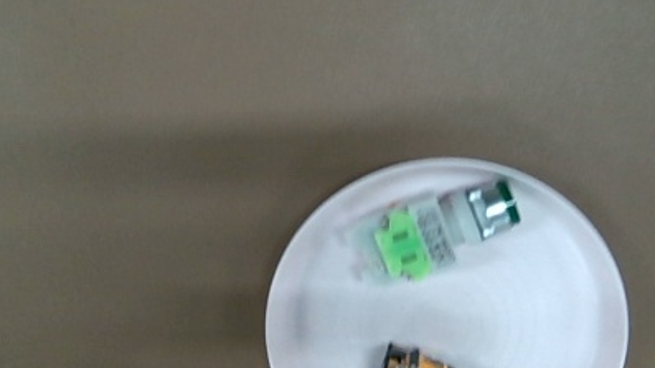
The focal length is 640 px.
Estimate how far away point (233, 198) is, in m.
0.34
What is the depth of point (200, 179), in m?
0.34
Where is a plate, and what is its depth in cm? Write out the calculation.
Location: (528, 312)
Edges: (266, 327), (627, 327)
Size in the image = 627 - 266 = 361 px
Real size ≈ 18.5 cm
Distance = focal length * real size / size in the image = 640 * 18.5 / 361 = 32.8 cm
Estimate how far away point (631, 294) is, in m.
0.33
